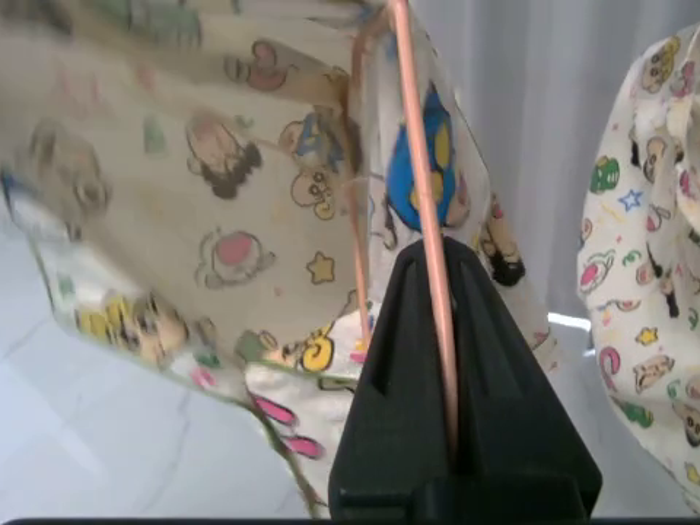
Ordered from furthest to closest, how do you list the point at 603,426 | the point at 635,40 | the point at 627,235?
the point at 603,426 → the point at 635,40 → the point at 627,235

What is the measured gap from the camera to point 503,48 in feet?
3.675

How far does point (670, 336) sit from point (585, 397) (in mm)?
902

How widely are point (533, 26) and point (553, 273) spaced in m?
0.720

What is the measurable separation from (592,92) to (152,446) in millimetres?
1471

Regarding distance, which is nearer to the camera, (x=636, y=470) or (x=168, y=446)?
(x=636, y=470)

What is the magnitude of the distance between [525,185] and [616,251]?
2.656 feet

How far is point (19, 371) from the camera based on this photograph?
5.560ft

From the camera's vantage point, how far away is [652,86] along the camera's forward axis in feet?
1.516

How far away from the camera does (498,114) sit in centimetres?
124.1

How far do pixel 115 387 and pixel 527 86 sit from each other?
1.503 meters

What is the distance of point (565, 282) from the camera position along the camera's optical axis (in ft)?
4.545

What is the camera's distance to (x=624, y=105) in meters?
0.522

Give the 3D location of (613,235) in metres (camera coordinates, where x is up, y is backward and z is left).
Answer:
(0.033, -0.554, -0.325)

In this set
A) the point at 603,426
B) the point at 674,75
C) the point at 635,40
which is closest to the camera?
the point at 674,75

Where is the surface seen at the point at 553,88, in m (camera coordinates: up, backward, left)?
(0.420, -1.089, -0.488)

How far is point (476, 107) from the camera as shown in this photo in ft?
4.171

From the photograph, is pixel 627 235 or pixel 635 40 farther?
pixel 635 40

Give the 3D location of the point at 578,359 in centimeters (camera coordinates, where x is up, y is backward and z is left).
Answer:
(-28.8, -133.9, -67.6)

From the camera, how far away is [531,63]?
3.579 ft

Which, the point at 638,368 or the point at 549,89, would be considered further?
the point at 549,89

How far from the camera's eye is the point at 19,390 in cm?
162.3

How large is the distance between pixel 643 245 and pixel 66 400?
1.670 m
